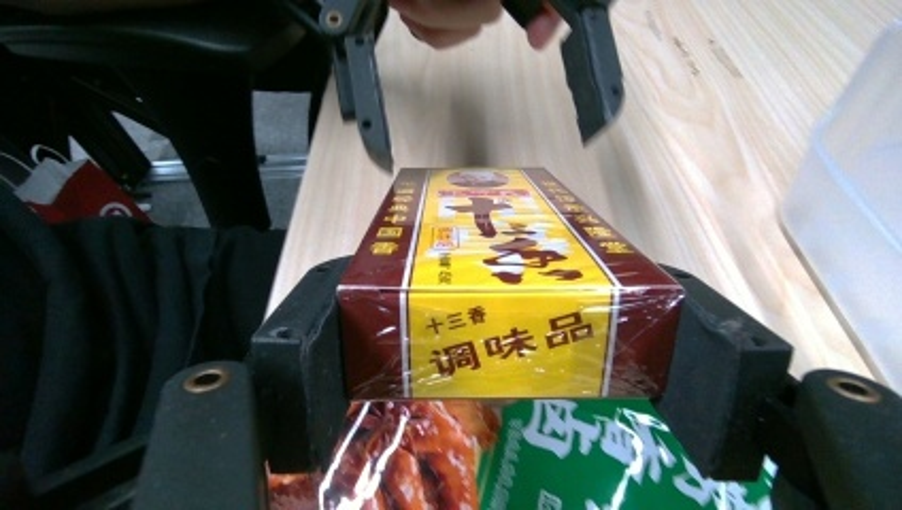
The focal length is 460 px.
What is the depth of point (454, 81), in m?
0.336
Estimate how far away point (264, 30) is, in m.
0.315
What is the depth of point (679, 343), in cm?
7.7
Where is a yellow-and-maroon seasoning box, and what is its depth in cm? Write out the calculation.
Pixel: (505, 302)
Edges: (341, 283), (677, 283)
Size in pixels = 677 - 341 = 336 px
True size ≈ 5.6 cm
Depth = focal length * true size / size in pixels = 460 * 5.6 / 336 = 7.7 cm
